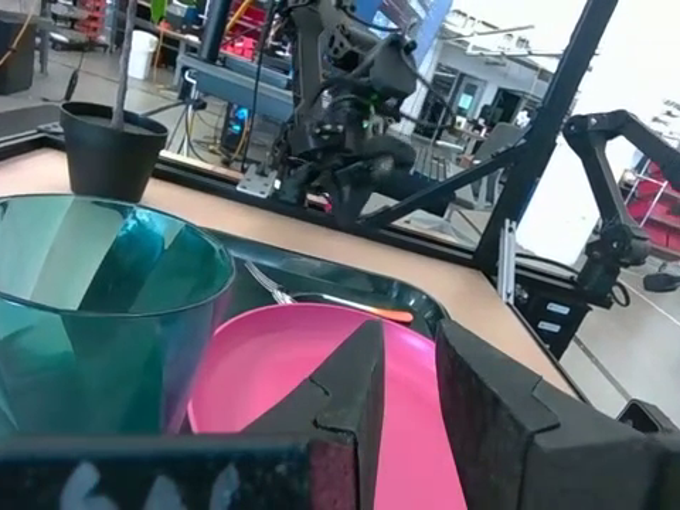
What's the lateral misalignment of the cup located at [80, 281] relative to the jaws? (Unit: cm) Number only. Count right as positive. -13.0
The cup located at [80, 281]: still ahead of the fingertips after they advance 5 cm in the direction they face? yep
